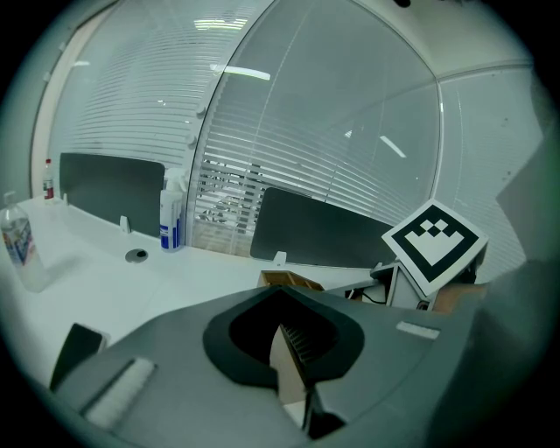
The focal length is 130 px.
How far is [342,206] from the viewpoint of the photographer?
0.475m

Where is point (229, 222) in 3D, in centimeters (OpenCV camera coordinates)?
(-16.8, 0.2, 41.0)

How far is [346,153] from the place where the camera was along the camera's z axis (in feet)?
1.361

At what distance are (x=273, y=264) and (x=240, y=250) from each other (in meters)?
0.124

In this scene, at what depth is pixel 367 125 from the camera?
0.392 m

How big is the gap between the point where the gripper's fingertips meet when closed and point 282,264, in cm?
33.8

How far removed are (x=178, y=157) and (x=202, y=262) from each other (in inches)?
12.34

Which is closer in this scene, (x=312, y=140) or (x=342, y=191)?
(x=312, y=140)

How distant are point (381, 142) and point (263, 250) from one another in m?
0.640

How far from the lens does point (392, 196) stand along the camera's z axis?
20.54 inches

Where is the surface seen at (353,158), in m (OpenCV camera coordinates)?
(0.269, -0.236, 0.427)

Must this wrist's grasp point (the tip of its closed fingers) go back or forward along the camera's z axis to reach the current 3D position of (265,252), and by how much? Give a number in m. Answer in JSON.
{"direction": "forward", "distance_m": 0.310}

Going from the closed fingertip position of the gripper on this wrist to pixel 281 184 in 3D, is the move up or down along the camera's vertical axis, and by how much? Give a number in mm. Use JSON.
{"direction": "up", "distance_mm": 175}

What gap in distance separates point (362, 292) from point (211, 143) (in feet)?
1.530

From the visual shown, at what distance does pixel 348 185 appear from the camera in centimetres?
45.5

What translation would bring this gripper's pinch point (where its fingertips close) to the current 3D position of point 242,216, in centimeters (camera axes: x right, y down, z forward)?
(-13.2, -7.1, 30.2)

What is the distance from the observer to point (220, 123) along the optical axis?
31.5cm

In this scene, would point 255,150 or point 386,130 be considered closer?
point 255,150

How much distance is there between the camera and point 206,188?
1.201ft

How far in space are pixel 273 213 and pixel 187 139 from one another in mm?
328

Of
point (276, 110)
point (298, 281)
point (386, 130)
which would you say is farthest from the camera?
point (386, 130)

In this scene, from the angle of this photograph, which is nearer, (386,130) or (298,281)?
(298,281)

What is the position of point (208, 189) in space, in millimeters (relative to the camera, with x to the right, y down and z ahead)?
(-223, -101, 368)

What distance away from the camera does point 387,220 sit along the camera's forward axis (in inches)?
22.13

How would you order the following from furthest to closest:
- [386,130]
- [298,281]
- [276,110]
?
[386,130] → [276,110] → [298,281]

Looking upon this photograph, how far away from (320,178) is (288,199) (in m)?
0.148

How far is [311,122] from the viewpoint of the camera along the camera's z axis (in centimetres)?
36.2
